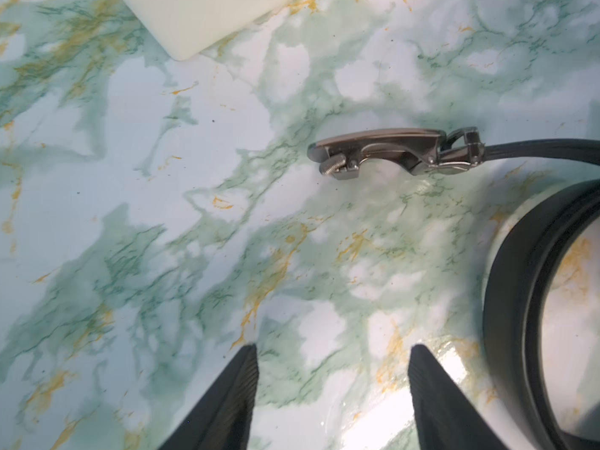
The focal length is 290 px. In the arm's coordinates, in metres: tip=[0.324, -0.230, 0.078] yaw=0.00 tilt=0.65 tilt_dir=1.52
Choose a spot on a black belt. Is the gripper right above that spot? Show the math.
Black belt: pixel (545, 233)
Where the gripper would land: (321, 318)
Offset right in the image ≈ 0.108 m
Offset up in the image ≈ 0.043 m
Image right, in the arm's axes = (cos(yaw), sin(yaw)) = (cos(0.00), sin(0.00)) = (1.000, 0.000)
Image up, in the arm's axes = (-sin(yaw), cos(yaw)) = (0.000, 1.000)
Move = offset right · image right + offset up · image up = 0.108 · (1.000, 0.000) + 0.043 · (0.000, 1.000) = (0.108, 0.043) m
Goal = tip + move = (0.324, -0.230) + (0.108, 0.043) = (0.432, -0.187) m
Length of the move = √(0.108² + 0.043²) = 0.116 m
Lined up (within 0.02 m)? 0.116 ≥ 0.02, so no
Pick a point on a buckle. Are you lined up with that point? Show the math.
Buckle: pixel (420, 149)
Where the gripper would land: (321, 318)
Offset right in the image ≈ 0.055 m
Offset up in the image ≈ 0.088 m
Image right, in the arm's axes = (cos(yaw), sin(yaw)) = (cos(0.00), sin(0.00)) = (1.000, 0.000)
Image up, in the arm's axes = (-sin(yaw), cos(yaw)) = (0.000, 1.000)
Move = offset right · image right + offset up · image up = 0.055 · (1.000, 0.000) + 0.088 · (0.000, 1.000) = (0.055, 0.088) m
Goal = tip + move = (0.324, -0.230) + (0.055, 0.088) = (0.379, -0.142) m
Length of the move = √(0.055² + 0.088²) = 0.104 m
Lined up (within 0.02 m)? 0.104 ≥ 0.02, so no
